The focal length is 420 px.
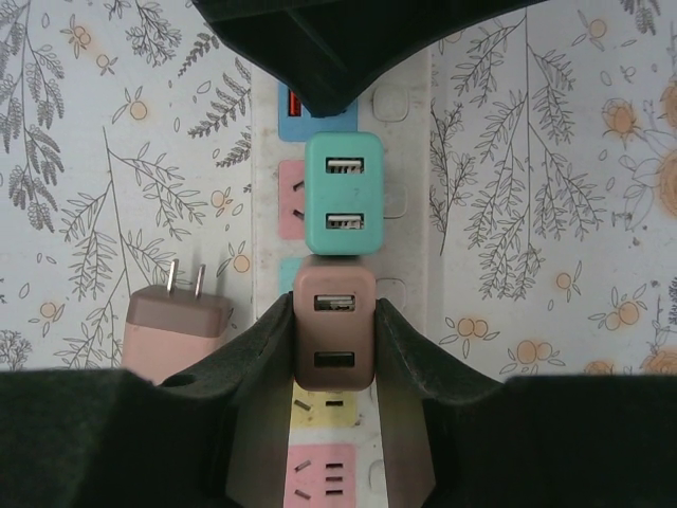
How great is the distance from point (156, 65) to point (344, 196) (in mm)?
136

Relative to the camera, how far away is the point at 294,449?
18.5cm

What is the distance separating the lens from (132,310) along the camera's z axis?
0.181m

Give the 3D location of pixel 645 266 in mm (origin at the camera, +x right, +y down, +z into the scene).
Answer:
(167, 8, 225)

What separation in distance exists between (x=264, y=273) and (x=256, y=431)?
11.5 centimetres

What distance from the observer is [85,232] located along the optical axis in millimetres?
202

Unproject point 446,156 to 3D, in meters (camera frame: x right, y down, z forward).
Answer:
(0.055, -0.049, 0.213)

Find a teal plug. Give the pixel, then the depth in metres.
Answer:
(343, 196), 0.130 metres

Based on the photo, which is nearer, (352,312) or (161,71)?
(352,312)

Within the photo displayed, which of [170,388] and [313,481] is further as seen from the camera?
[313,481]

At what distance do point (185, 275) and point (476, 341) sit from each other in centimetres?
15.4

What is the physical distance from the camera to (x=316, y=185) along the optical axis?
13.0 cm

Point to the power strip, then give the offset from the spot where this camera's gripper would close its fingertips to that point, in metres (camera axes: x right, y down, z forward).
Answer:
(408, 191), offset (0.032, -0.046, 0.033)

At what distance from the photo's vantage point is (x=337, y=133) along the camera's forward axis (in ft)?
0.428

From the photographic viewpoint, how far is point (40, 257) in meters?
0.201

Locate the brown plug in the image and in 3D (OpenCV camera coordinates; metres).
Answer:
(334, 328), at (-0.002, 0.023, 0.128)

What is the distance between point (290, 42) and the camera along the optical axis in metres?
0.131

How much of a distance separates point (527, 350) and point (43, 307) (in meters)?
0.249

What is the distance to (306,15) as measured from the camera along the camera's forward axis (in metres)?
0.113

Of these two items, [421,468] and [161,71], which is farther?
[161,71]
